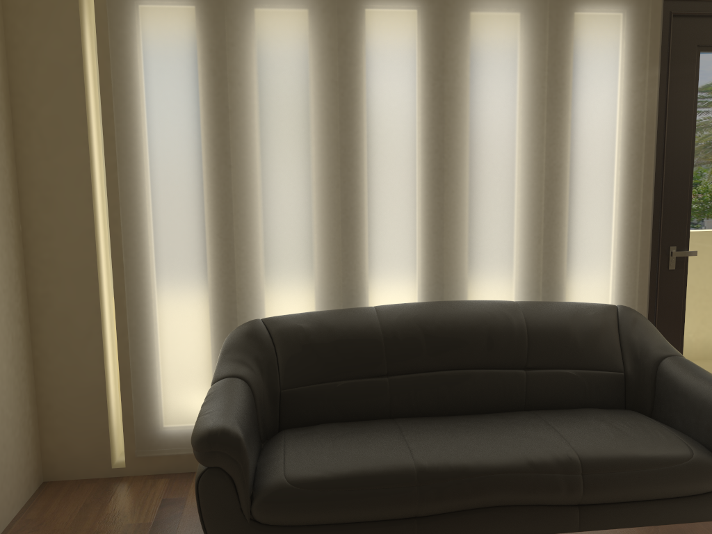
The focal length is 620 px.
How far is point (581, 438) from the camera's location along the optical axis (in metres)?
2.54

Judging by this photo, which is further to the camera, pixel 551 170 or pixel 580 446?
pixel 551 170

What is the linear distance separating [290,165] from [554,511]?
1984mm

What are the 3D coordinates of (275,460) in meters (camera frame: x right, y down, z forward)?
(-0.32, 0.77, 2.45)

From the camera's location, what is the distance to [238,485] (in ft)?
7.42

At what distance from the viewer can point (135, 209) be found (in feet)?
10.1

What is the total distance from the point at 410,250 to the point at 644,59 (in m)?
1.60

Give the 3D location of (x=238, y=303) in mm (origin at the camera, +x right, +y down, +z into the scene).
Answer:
(-609, 190, 3203)

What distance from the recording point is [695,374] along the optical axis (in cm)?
278

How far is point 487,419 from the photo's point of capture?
9.09ft

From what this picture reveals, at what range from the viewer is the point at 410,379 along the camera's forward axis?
2902mm

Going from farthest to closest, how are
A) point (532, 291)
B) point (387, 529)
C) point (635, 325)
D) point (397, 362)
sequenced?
point (532, 291) > point (635, 325) > point (397, 362) > point (387, 529)

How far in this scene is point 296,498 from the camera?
7.47 ft

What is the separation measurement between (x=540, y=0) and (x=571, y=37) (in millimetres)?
251

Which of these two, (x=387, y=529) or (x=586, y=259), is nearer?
(x=387, y=529)

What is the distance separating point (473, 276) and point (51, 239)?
2175mm

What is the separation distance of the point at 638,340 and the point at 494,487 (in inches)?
48.9

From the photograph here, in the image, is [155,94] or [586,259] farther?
[586,259]

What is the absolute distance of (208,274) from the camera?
10.4 ft

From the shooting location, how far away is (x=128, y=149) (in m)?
3.04

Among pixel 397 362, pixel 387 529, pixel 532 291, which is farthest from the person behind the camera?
pixel 532 291

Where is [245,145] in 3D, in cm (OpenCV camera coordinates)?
(-55, -61, 310)

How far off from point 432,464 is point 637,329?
1431 millimetres
